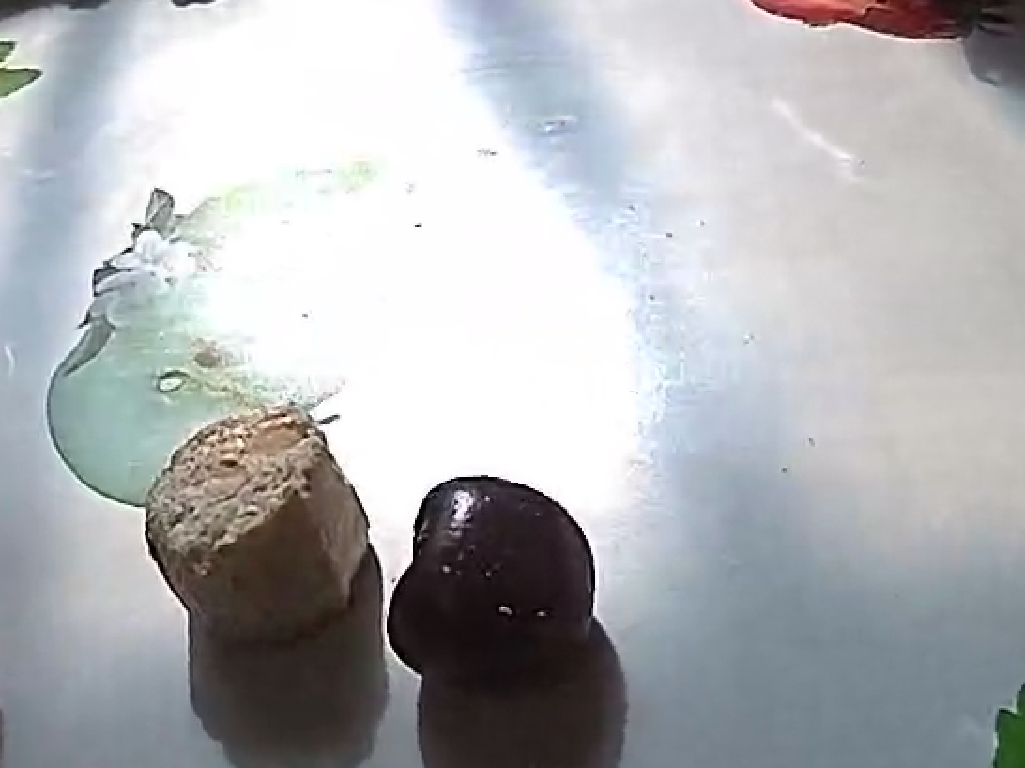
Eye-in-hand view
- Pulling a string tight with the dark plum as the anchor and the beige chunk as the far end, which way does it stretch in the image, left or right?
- left
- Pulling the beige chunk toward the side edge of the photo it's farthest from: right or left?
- right
